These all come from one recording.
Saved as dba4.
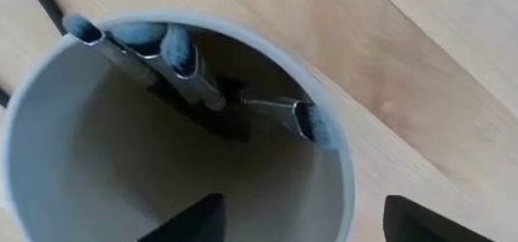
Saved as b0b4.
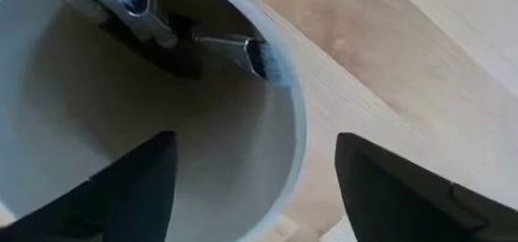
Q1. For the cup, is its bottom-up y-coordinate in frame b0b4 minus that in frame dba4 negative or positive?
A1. positive

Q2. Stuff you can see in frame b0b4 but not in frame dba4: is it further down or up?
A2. down

